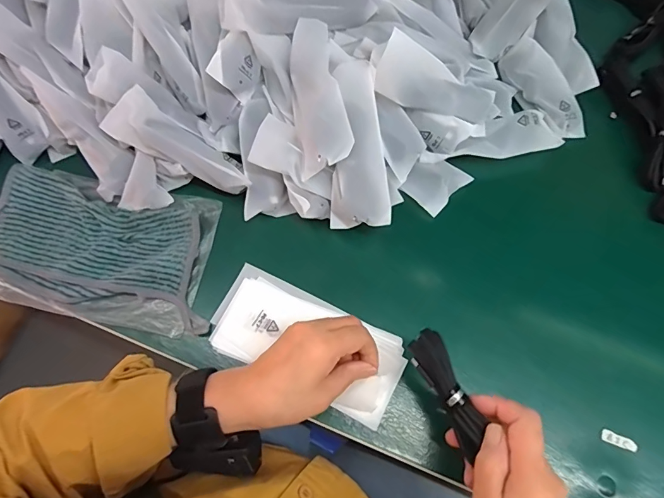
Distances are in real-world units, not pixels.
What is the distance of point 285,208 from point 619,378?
357mm

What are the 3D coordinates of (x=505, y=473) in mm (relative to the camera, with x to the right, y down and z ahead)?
(114, 147, 268)

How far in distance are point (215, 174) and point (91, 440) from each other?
253mm

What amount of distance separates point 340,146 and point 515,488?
297mm

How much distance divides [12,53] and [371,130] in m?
0.409

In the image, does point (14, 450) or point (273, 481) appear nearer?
point (14, 450)

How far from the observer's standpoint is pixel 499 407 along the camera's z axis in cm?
29.3

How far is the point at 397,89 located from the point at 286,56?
0.401 ft

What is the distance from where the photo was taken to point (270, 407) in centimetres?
30.5

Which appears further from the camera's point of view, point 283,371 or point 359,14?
point 359,14

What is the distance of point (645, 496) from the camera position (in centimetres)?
33.9

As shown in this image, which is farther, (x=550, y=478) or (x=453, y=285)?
(x=453, y=285)

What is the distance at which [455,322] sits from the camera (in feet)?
1.371

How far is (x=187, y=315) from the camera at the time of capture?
400 millimetres

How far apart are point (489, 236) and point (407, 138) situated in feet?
0.431

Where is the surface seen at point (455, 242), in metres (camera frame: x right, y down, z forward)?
(0.130, -0.006, 0.432)

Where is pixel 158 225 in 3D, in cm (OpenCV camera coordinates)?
(-17.9, -2.4, 42.7)

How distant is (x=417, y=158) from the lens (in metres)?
0.435

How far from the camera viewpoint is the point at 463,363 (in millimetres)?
403

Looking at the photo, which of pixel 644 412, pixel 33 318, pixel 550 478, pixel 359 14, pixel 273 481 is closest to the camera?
pixel 550 478

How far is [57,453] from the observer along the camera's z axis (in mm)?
284

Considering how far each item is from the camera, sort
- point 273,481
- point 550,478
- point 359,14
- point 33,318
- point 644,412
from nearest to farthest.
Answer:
point 550,478
point 273,481
point 644,412
point 359,14
point 33,318

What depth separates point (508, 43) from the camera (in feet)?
1.521
